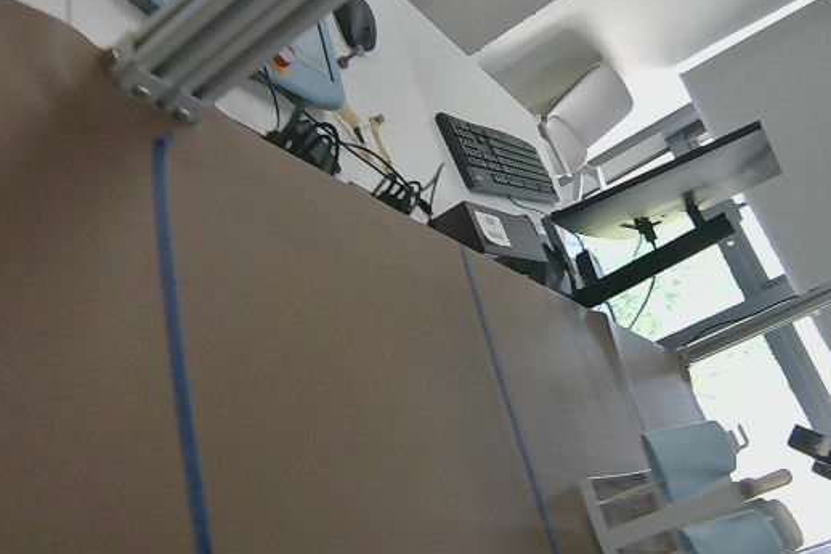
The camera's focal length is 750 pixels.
If you kept only the pixel columns with index above width / 2, would the light blue cup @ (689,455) still be visible?
Yes
Which half of a mirrored copy of this photo contains the light blue cup, right or left?
Left
